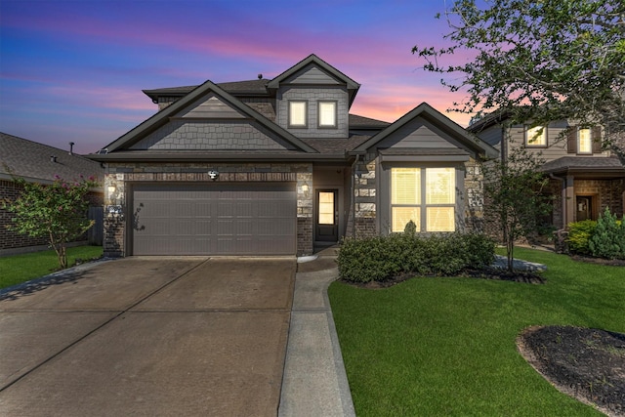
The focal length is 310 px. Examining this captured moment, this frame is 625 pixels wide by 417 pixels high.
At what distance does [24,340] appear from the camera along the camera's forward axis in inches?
171

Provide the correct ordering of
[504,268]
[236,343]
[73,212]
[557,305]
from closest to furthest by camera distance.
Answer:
[236,343], [557,305], [504,268], [73,212]

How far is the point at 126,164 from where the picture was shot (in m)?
10.6

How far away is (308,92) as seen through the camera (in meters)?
13.5

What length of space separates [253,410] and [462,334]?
312cm

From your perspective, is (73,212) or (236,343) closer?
(236,343)

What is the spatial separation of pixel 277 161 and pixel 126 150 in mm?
5295

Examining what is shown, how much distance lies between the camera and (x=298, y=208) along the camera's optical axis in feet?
35.1

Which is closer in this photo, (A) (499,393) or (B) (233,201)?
(A) (499,393)

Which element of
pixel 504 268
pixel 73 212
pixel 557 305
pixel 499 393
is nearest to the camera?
pixel 499 393

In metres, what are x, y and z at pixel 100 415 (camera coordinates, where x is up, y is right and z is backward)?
(-1.91, -1.96, -2.82)

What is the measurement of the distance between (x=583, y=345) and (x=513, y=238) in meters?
3.87

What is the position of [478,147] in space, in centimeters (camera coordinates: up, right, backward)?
(205, 560, -1034)

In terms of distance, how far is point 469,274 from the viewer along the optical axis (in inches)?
302

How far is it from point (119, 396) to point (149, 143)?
31.3 feet

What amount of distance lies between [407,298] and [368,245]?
1794mm

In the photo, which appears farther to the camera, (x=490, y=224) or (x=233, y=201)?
(x=490, y=224)

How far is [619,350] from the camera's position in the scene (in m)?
3.97

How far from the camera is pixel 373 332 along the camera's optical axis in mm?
4438

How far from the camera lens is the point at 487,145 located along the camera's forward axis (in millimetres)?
9734

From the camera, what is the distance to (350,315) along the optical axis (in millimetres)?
5082

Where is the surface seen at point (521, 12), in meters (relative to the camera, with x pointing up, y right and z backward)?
(2.72, 2.90, -4.23)

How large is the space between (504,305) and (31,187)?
41.5 ft
